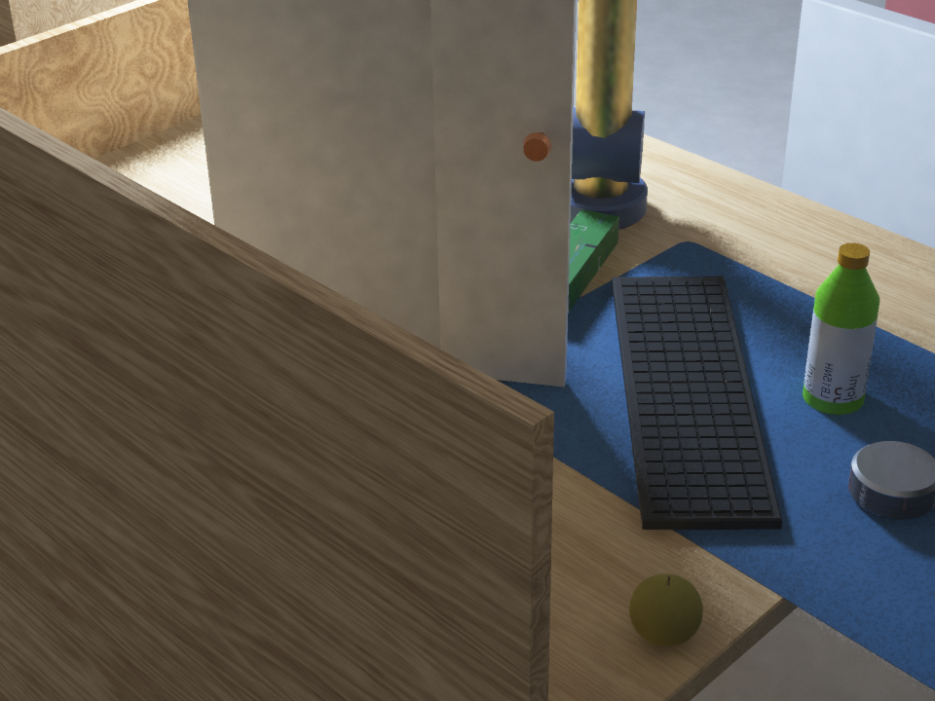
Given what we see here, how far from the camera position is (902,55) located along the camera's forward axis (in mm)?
2970

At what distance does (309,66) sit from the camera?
4.927 feet

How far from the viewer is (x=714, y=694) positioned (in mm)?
2198

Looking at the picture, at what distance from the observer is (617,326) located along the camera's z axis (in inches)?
68.97

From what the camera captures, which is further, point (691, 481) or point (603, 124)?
point (603, 124)

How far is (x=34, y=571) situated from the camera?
1.736m

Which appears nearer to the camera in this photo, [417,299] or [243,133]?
[243,133]

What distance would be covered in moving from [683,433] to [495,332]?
225 millimetres

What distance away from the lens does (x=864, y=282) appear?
5.107 feet

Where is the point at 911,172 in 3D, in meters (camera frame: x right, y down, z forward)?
(0.862, -0.345, 3.065)

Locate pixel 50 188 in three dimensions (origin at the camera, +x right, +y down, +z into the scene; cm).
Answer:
(-34.8, -13.5, 131.6)

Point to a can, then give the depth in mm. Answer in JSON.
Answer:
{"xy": [893, 480], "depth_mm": 1482}

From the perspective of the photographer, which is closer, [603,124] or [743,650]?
[743,650]

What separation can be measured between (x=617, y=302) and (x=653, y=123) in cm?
196.7

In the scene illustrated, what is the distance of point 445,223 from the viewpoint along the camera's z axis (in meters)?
1.586

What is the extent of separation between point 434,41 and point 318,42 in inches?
4.33

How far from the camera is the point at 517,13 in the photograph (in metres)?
1.445

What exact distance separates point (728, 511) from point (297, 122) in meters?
0.557
